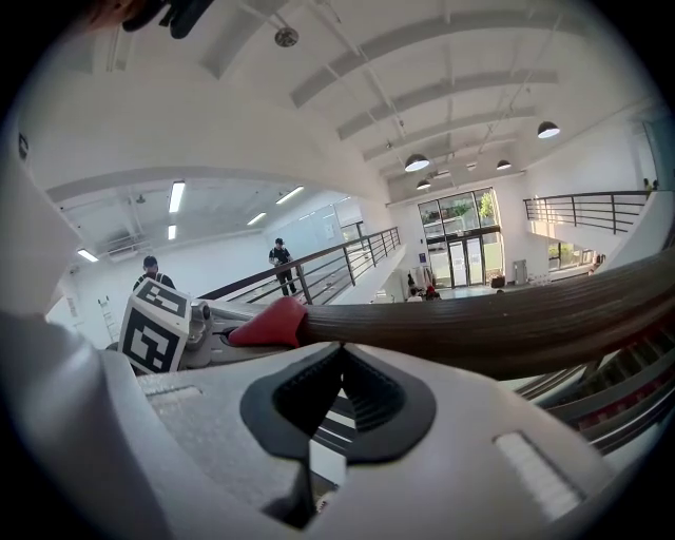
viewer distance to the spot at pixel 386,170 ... 18 ft
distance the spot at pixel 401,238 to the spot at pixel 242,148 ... 23 ft
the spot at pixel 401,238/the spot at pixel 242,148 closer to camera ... The spot at pixel 242,148
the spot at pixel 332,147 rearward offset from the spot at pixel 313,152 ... 2 ft
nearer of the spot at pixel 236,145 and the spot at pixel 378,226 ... The spot at pixel 236,145
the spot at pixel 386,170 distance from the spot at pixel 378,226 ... 8 ft
